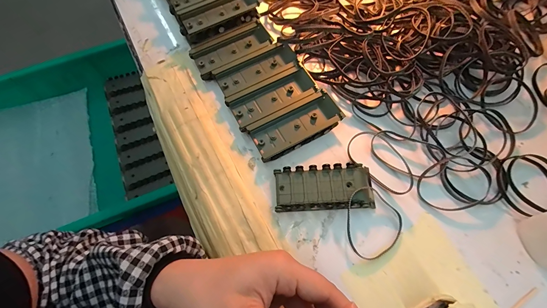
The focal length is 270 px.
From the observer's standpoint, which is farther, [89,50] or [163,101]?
[89,50]

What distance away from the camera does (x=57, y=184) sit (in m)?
0.533

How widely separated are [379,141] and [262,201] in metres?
0.142

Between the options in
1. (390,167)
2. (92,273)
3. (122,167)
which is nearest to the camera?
(92,273)

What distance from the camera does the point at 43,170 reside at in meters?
0.542

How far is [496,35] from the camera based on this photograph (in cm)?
31.8

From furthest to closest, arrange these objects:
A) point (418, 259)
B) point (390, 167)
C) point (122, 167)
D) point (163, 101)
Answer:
point (122, 167), point (163, 101), point (390, 167), point (418, 259)

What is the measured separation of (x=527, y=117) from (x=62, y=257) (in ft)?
1.652

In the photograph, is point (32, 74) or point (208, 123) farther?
point (32, 74)

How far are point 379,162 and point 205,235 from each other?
0.630 ft

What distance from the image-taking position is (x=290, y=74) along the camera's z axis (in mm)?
320

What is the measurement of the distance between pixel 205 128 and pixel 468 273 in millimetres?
292

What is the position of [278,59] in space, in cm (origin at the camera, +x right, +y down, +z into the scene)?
(0.6, -11.6, 33.2)

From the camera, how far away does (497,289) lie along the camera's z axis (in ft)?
0.783

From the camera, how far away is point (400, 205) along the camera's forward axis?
268 mm

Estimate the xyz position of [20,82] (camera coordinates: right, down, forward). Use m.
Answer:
(-0.505, -0.141, 0.540)

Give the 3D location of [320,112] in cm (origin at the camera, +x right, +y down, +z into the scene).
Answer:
(5.2, -4.6, 30.1)

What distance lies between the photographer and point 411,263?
250 millimetres

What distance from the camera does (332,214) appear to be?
0.269 meters

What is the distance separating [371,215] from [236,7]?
296 mm

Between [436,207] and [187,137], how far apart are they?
0.872 feet

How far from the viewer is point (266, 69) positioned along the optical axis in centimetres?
32.8

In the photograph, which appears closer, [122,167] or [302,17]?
[302,17]
